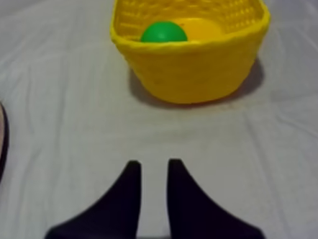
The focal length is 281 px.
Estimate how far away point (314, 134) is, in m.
0.298
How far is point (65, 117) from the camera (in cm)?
34.7
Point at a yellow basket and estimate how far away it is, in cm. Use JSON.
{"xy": [192, 70], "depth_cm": 28.3}
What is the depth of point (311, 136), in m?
0.296
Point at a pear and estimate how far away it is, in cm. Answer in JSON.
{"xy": [164, 32], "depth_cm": 33.9}
